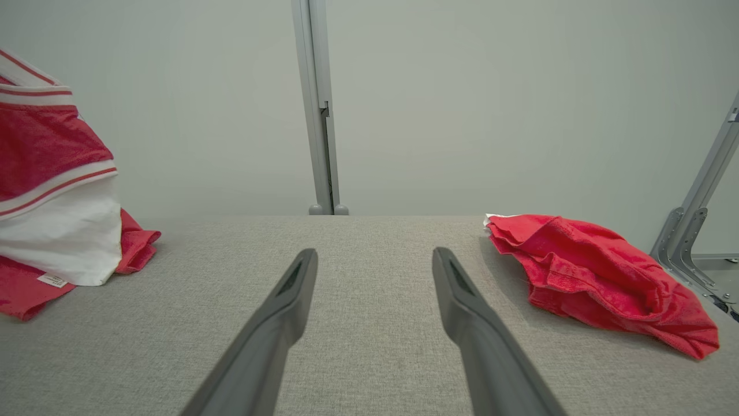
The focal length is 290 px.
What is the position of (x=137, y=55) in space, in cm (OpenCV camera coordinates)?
(-53.9, -41.1, 64.0)

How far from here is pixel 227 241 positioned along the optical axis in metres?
0.38

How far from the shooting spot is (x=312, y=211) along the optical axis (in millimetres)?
810

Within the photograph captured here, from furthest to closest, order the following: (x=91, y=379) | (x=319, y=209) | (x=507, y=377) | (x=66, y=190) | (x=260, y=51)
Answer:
(x=319, y=209) → (x=260, y=51) → (x=66, y=190) → (x=91, y=379) → (x=507, y=377)

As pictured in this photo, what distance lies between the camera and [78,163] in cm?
27.8

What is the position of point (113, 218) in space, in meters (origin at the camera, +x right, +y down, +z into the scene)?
(-0.286, -0.016, 0.311)

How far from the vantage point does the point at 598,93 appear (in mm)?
631

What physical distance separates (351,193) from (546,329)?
613 mm

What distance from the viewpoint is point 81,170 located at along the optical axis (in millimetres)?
281

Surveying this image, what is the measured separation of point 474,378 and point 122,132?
992 mm

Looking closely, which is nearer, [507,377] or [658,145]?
[507,377]

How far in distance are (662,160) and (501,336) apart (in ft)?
3.15

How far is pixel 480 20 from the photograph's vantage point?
580 mm

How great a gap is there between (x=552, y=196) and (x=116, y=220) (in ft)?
2.94

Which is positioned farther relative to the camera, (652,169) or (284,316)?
(652,169)

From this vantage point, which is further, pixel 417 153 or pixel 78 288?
pixel 417 153

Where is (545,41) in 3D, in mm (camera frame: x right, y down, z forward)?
(371, -404, 589)

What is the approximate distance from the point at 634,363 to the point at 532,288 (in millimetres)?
89

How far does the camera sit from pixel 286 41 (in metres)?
0.62

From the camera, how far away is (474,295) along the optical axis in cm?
8.6

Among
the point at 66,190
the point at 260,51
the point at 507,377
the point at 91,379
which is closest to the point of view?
the point at 507,377

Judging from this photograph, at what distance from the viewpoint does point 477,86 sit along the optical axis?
0.64m

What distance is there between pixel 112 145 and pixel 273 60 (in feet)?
1.68
